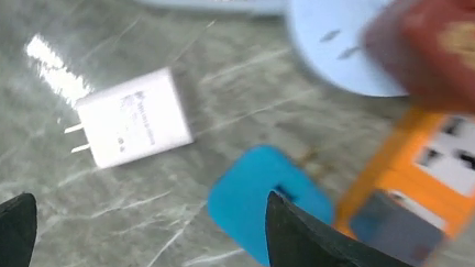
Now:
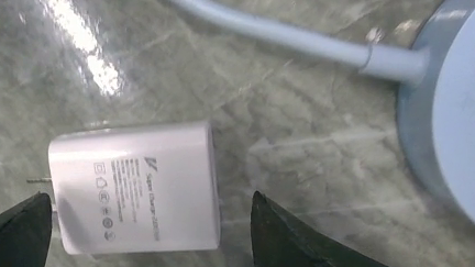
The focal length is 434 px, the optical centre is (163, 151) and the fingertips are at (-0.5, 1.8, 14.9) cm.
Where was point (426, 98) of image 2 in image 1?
[289, 19]
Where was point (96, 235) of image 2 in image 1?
[115, 151]
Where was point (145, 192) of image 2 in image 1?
[138, 115]
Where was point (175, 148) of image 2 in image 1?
[152, 84]
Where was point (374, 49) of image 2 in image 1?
[256, 0]
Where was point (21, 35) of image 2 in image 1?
[44, 43]
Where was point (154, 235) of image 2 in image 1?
[150, 141]
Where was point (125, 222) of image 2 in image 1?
[131, 137]
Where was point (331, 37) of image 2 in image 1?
[232, 0]
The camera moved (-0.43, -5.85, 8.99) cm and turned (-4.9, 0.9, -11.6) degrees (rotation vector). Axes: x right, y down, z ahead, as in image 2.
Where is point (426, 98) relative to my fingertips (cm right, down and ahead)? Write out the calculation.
In image 1: (289, 19)
Lens distortion: small
With the camera's turn undone = (289, 19) rotated by (4.9, -0.9, 11.6) degrees = (313, 7)
Shift in x = 313 - 426 = -113 px
Pixels from centre = 313 - 163 = 150 px
Depth = (focal length * move right - pixels from centre * move ahead) / shift = (434 * (-0.43) - 150 * 8.99) / (-113) = (-186.62 - 1348.5) / (-113) = -1535.12 / (-113) = 13.6 cm
Right of the camera = (x - centre x) * depth / focal length = (426 - 163) * 13.6 / 434 = 8.2 cm
Down from the camera = (y - centre y) * depth / focal length = (98 - 151) * 13.6 / 434 = -1.7 cm
Offset = (right, down, depth) - fingertips = (8.2, -1.7, 13.6) - (-0.5, 1.8, 14.9) = (8.7, -3.5, -1.3) cm
Would closing now pinch that exact spot? no
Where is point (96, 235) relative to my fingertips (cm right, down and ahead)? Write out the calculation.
In image 1: (115, 151)
Lens distortion: small
With the camera's turn undone = (115, 151) rotated by (4.9, -0.9, 11.6) degrees = (113, 104)
Shift in y = 104 - 235 = -131 px
Pixels from centre = 104 - 151 = -47 px
Depth = (focal length * move down - pixels from centre * move ahead) / shift = (434 * (-5.85) - (-47) * 8.99) / (-131) = (-2538.9 - (-422.53)) / (-131) = -2116.37 / (-131) = 16.2 cm
Right of the camera = (x - centre x) * depth / focal length = (96 - 163) * 16.2 / 434 = -2.5 cm
Down from the camera = (y - centre y) * depth / focal length = (235 - 151) * 16.2 / 434 = 3.1 cm
Offset = (right, down, depth) - fingertips = (-2.5, 3.1, 16.2) - (-0.5, 1.8, 14.9) = (-2.0, 1.3, 1.3) cm
Would closing now pinch that exact spot? maybe
